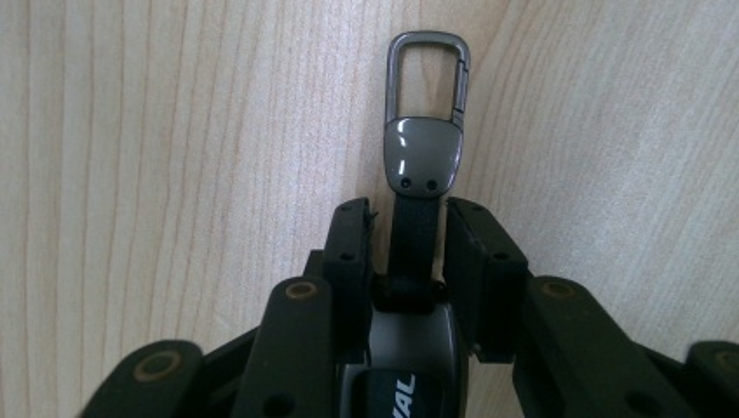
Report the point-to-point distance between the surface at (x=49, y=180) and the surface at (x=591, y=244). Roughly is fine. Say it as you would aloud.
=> seventeen centimetres
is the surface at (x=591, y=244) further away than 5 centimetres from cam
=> yes
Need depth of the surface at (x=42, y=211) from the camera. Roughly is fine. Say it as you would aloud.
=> twelve centimetres
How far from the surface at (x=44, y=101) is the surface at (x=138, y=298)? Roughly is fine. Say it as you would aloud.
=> seven centimetres
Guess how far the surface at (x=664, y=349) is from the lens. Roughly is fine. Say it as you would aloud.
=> twelve centimetres
